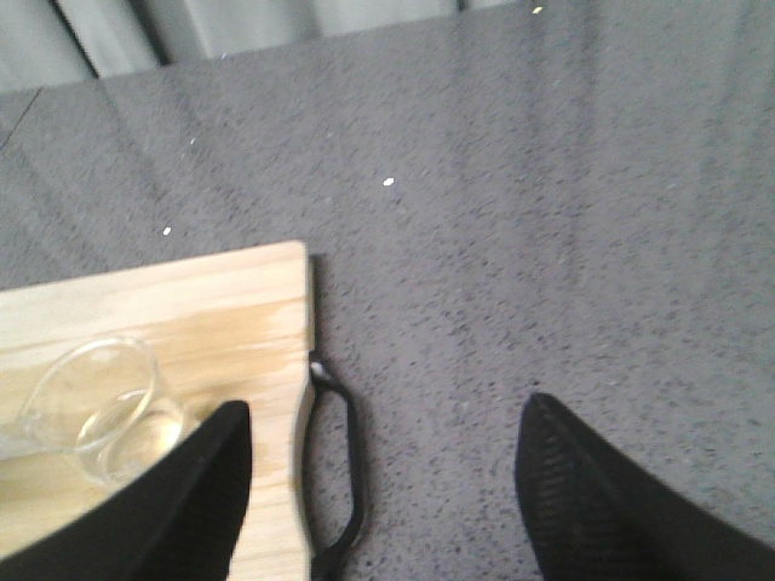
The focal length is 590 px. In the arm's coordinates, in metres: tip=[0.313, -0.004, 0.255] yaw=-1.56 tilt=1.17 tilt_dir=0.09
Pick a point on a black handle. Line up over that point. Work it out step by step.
Black handle: pixel (329, 559)
Spot straight below the gripper: below the image
Offset right in the image ≈ -0.050 m
Offset up in the image ≈ 0.026 m
Image right, in the arm's axes = (cos(yaw), sin(yaw)) = (cos(-1.56), sin(-1.56)) = (0.011, -1.000)
Image up, in the arm's axes = (-sin(yaw), cos(yaw)) = (1.000, 0.011)
Move = offset right × image right + offset up × image up = -0.050 × (0.011, -1.000) + 0.026 × (1.000, 0.011) = (0.025, 0.050) m
Goal = tip + move = (0.313, -0.004) + (0.025, 0.050) = (0.338, 0.046) m
Length of the move = √(0.025² + 0.050²) = 0.056 m
Already lined up (within 0.02 m)? 0.056 ≥ 0.02, so no
